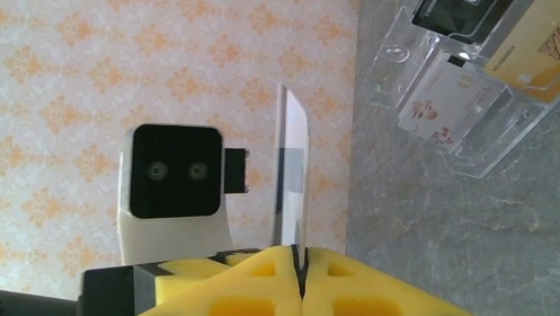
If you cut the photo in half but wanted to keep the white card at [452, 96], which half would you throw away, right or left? left
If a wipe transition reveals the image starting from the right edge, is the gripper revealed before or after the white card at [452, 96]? after
